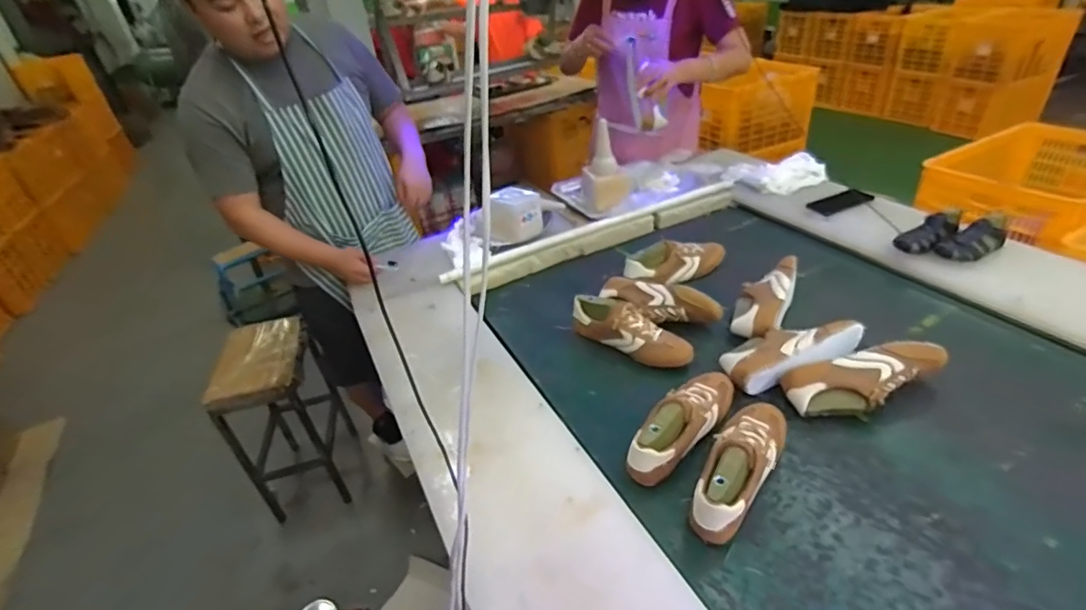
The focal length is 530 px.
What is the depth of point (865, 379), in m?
0.84
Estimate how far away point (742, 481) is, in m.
0.73
